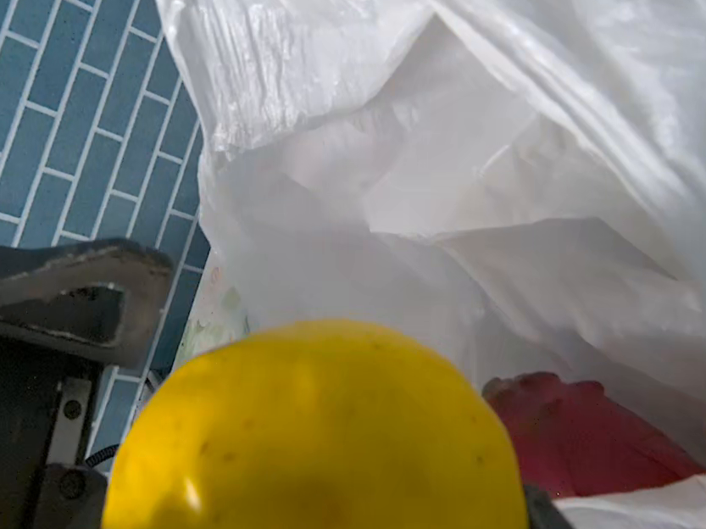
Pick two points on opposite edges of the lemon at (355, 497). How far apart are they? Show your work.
True size ≈ 5.6 cm
Opposite edges: (107, 497), (523, 497)
Size in pixels = 523 - 107 = 416 px
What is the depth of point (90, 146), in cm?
70.5
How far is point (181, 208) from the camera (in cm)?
77.2
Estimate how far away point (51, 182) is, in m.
0.687
